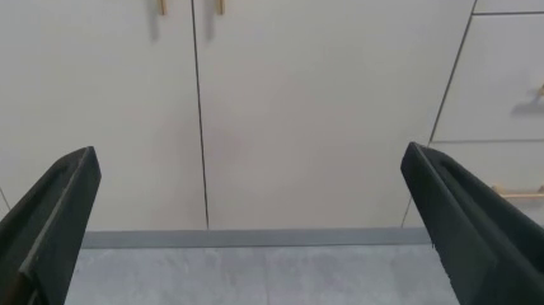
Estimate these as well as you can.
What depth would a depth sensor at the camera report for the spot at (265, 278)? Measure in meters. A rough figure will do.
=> 0.91 metres
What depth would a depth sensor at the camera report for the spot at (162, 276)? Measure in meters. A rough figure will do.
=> 0.90 metres
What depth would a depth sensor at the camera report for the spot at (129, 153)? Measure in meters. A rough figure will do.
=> 0.73 metres
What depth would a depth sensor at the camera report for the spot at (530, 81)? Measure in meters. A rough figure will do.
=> 0.72 metres
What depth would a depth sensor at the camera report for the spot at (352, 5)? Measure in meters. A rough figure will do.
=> 0.62 metres
